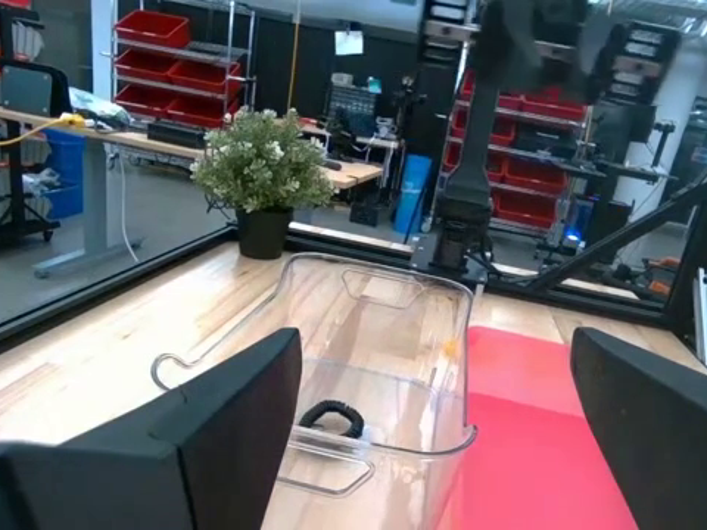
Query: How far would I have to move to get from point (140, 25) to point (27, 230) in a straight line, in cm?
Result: Close to 149.9 centimeters.
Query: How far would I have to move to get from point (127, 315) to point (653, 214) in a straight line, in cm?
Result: Close to 71.4 centimeters.
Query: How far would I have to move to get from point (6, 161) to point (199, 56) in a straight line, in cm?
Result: Close to 127.8 centimeters.
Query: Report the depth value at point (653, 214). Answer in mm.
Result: It's roughly 673 millimeters from the lens.
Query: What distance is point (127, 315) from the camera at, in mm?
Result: Somewhere near 524 millimeters.
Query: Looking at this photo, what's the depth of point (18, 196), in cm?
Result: The depth is 294.4 centimeters.
